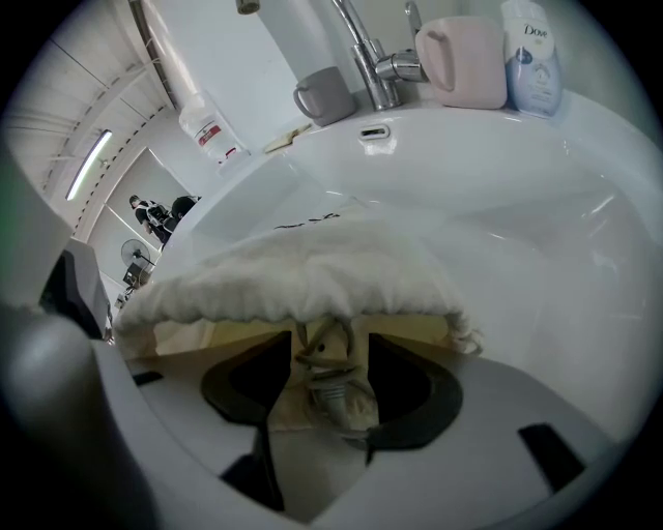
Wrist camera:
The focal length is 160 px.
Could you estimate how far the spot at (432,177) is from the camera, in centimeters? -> ~16.5 centimeters
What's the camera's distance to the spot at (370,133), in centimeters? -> ~18.9 centimeters
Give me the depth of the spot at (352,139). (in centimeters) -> ~21.8 centimeters
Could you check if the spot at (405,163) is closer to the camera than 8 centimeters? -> no
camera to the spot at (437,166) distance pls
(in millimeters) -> ~152 millimeters
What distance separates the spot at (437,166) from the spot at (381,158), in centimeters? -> ~8.5 centimeters
